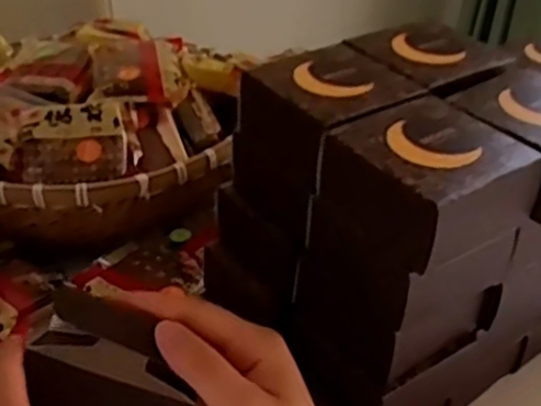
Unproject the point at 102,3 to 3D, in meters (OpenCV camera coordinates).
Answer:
(-0.259, -0.307, 1.127)

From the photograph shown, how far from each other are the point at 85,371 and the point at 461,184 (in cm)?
20.5

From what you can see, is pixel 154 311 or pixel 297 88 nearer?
pixel 154 311

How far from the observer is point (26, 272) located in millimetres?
585

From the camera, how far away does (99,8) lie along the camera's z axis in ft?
3.71

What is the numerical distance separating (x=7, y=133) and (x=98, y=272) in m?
0.14

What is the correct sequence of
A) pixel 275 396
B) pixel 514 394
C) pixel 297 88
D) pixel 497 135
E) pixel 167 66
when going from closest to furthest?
1. pixel 275 396
2. pixel 497 135
3. pixel 297 88
4. pixel 514 394
5. pixel 167 66

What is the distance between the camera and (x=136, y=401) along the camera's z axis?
1.162ft

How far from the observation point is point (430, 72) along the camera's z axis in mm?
469

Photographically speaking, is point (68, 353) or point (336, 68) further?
point (336, 68)

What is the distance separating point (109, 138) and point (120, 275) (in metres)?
0.11

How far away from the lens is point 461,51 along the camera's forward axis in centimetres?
50.0

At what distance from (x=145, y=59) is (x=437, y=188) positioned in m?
0.36

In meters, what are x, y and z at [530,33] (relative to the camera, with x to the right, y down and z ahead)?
(0.487, -0.318, 1.383)

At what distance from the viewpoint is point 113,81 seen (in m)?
0.63

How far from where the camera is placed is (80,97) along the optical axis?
2.121 ft

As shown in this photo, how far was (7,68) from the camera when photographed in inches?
27.31

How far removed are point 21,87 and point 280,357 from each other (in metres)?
0.40

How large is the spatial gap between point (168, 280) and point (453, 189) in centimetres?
29.9

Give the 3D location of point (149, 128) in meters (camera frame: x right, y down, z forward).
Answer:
(-0.104, -0.064, 0.630)

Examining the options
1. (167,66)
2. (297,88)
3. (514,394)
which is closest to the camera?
(297,88)

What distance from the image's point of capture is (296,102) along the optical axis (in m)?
0.43

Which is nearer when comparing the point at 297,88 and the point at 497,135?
the point at 497,135
